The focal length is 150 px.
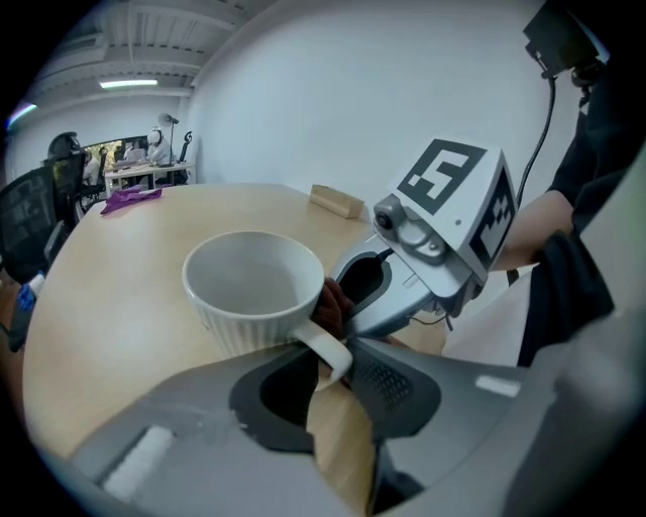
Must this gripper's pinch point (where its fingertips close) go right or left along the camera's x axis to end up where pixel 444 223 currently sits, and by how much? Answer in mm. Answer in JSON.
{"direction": "right", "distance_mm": 55}

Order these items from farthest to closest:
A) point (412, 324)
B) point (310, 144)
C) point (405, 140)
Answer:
point (310, 144) → point (405, 140) → point (412, 324)

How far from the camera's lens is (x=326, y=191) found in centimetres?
73.5

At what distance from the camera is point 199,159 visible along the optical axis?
65.11 inches

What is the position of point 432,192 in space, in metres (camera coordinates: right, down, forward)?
(0.065, -0.042, 0.078)

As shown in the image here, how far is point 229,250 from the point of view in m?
0.117

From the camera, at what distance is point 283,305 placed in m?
0.130

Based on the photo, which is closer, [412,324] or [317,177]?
[412,324]

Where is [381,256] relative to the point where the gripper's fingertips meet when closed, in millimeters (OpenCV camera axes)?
(41, -57, 23)

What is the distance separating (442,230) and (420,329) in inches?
10.45

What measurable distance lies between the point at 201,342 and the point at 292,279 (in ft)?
0.446

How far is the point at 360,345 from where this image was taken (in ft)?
0.285

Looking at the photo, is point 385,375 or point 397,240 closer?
point 385,375

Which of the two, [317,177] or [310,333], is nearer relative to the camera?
[310,333]

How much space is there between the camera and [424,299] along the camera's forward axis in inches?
3.36

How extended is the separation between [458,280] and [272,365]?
0.113 meters

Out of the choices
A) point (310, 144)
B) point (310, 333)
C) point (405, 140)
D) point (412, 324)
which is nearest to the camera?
point (310, 333)

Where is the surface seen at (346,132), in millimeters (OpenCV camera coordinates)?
(108, -678, 660)

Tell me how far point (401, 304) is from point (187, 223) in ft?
1.472

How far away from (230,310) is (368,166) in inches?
32.25

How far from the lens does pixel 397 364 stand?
63 mm

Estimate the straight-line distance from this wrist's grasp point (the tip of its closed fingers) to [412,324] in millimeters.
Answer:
227

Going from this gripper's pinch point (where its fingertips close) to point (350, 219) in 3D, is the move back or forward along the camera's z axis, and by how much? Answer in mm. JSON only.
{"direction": "forward", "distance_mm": 595}

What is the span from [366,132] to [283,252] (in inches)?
32.82

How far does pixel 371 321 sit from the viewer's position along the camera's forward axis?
0.342 ft

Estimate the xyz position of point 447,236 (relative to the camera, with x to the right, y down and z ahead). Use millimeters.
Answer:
(62, -12, 65)

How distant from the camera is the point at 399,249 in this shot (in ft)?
0.360
